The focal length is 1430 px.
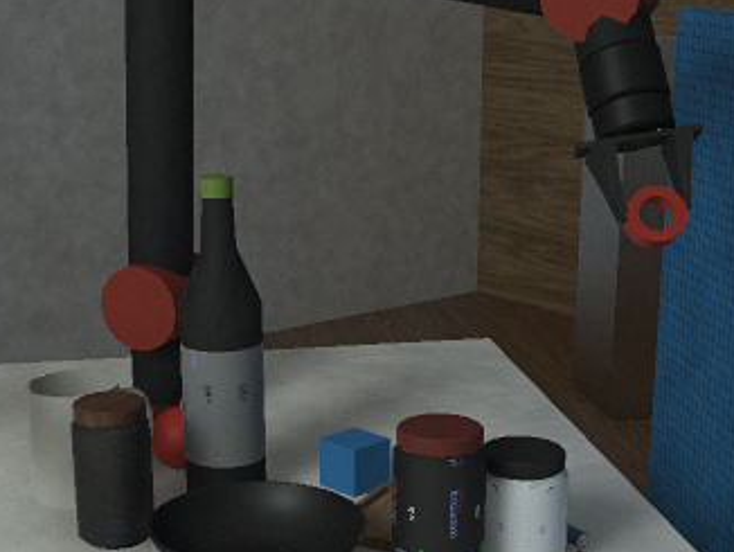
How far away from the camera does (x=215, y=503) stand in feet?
4.022

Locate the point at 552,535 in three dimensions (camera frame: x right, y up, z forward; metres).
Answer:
(0.148, -0.206, 1.151)

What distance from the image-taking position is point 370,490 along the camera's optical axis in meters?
1.346

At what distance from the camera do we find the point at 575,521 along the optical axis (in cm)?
128.2

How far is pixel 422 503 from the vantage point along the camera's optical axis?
3.580 feet

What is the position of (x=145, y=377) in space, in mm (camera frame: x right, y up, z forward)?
(-232, -105, 1485)

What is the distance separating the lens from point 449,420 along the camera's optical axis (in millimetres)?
1126

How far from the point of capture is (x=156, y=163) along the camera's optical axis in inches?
56.23

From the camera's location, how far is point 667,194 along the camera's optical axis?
50.77 inches

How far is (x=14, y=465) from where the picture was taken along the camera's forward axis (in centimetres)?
141.3

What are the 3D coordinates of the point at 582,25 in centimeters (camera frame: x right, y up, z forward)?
(18.7, 21.9, 132.3)

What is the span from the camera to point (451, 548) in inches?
43.21
